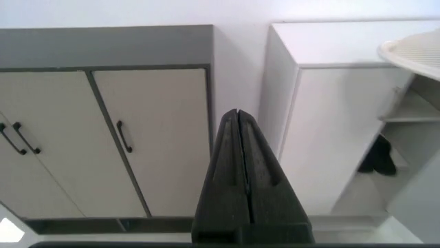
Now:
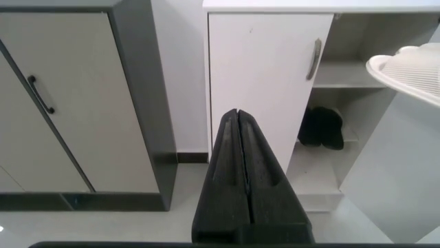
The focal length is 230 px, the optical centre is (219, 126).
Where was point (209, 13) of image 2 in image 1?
[301, 68]
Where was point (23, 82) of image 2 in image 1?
[109, 126]
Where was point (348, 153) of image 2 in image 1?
[396, 177]
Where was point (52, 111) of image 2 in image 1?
[130, 150]
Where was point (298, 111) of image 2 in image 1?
[362, 146]
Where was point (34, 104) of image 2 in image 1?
[114, 144]
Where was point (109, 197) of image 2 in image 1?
[162, 220]
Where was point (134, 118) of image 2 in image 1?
[207, 155]
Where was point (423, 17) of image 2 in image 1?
out of view
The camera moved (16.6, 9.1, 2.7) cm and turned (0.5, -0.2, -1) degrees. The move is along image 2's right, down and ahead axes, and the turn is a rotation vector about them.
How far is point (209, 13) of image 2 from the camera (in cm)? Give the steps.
In image 1: (301, 68)
Lens distortion: small
With the camera's turn undone = (301, 68) rotated by (-0.5, 0.2, 1) degrees = (303, 72)
Disparity in x = 303 - 209 = 94 px
Pixels from centre = 303 - 219 = 84 px
Depth = (focal length · move right - pixels from centre · move ahead) / disparity = (230 · 16.6 - 84 · 2.7) / 94 = (3818 - 226.8) / 94 = 3591.2 / 94 = 38.2 cm
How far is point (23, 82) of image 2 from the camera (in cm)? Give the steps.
In image 1: (109, 126)
Lens distortion: small
With the camera's turn undone = (109, 126) rotated by (-0.5, 0.2, 1) degrees = (110, 126)
Disparity in x = 110 - 23 = 87 px
Pixels from centre = 110 - 219 = -109 px
Depth = (focal length · move right - pixels from centre · move ahead) / disparity = (230 · 16.6 - (-109) · 2.7) / 87 = (3818 - (-294.3)) / 87 = 4112.3 / 87 = 47.3 cm
